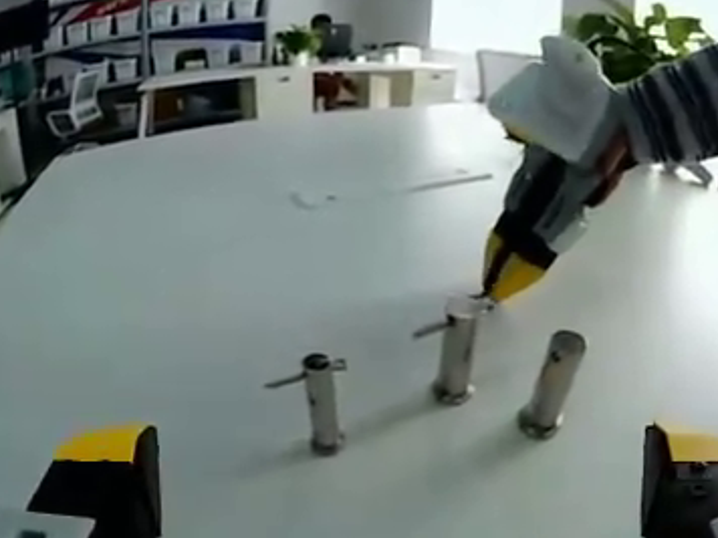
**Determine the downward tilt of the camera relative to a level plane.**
About 31°

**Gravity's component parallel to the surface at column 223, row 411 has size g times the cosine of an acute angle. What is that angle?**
About 90°

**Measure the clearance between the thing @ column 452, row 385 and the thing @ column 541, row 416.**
About 3.1 centimeters

